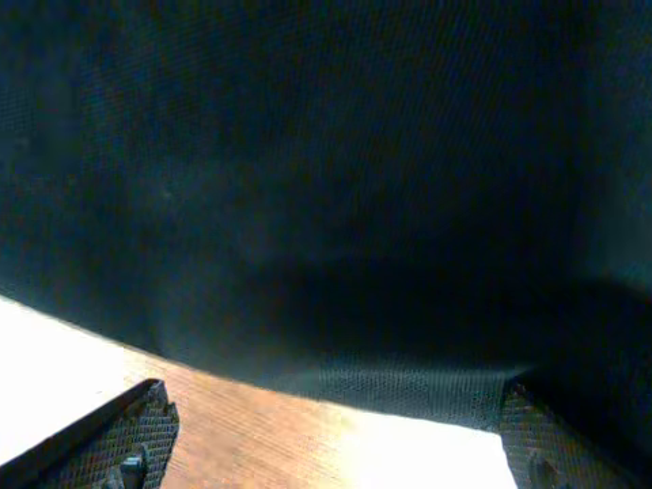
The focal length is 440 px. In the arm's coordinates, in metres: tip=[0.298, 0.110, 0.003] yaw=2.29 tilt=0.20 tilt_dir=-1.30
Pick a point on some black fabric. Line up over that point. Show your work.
Black fabric: pixel (387, 203)
Where the gripper would land: (343, 379)
Offset right in the image ≈ 0.008 m
Offset up in the image ≈ 0.043 m
Image right, in the arm's axes = (cos(yaw), sin(yaw)) = (cos(2.29), sin(2.29)) = (-0.659, 0.752)
Image up, in the arm's axes = (-sin(yaw), cos(yaw)) = (-0.752, -0.659)
Move = offset right × image right + offset up × image up = 0.008 × (-0.659, 0.752) + 0.043 × (-0.752, -0.659) = (-0.038, -0.022) m
Target = tip + move = (0.298, 0.110) + (-0.038, -0.022) = (0.260, 0.088) m
Length of the move = √((-0.038)² + (-0.022)²) = 0.044 m
Lined up to begin with (within 0.02 m)? 0.044 ≥ 0.02, so no
